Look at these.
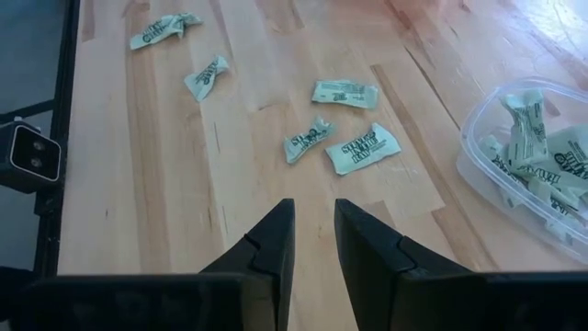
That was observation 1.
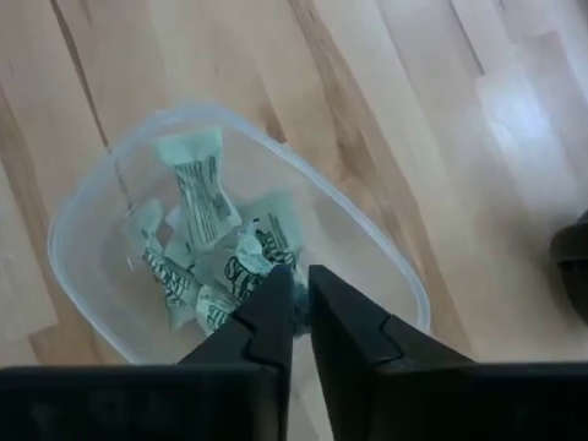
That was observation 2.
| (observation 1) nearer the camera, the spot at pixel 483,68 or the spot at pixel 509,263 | the spot at pixel 509,263 |
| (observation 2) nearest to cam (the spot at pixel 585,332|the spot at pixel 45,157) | the spot at pixel 45,157 |
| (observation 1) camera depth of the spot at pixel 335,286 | 21.7 cm |
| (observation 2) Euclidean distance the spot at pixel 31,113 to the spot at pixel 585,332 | 33.1 cm |
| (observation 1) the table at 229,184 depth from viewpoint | 26.3 cm |
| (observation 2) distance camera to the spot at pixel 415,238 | 22.7 cm |
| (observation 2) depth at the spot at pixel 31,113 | 17.5 cm |
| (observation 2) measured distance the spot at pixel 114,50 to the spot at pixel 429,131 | 17.9 cm |
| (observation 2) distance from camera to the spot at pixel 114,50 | 19.1 cm |
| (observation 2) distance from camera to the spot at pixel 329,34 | 23.0 cm |
